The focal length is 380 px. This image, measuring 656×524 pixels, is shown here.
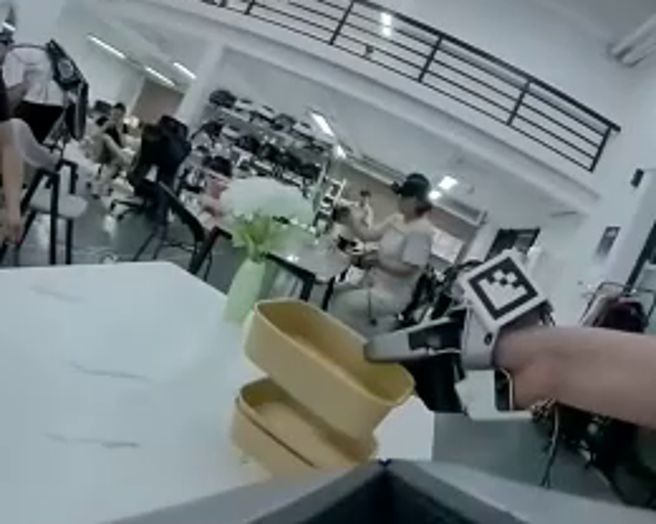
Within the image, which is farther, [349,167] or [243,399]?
[349,167]

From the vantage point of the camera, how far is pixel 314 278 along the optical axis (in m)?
1.778

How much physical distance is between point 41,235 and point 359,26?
415.1 cm

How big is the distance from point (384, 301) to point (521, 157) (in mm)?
2944

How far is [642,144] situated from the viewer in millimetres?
3234

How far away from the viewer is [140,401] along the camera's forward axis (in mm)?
414

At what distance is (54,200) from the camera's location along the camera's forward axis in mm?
1722

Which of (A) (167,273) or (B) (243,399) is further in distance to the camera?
(A) (167,273)

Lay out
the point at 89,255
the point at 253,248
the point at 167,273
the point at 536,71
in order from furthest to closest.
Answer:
1. the point at 536,71
2. the point at 89,255
3. the point at 167,273
4. the point at 253,248

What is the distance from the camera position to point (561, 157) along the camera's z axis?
386.7cm

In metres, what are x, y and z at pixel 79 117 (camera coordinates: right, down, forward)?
(-1.913, -1.104, 2.636)

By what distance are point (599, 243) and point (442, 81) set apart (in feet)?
8.553

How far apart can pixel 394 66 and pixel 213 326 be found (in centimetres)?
460.6

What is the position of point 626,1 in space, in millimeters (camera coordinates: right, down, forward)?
(3284, -3093, 3080)

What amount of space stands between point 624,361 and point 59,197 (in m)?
2.404

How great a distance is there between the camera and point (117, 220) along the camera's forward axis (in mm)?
3708

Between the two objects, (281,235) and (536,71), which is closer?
(281,235)

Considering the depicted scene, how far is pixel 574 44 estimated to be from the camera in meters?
3.860

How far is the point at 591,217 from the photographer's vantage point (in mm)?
3725

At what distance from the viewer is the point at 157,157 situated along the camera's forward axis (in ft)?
11.995

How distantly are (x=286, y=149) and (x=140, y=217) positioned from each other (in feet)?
6.145

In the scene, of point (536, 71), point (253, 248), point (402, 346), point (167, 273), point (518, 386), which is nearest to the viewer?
point (518, 386)

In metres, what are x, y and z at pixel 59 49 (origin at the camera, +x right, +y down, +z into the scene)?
(-2.053, -1.592, 2.430)
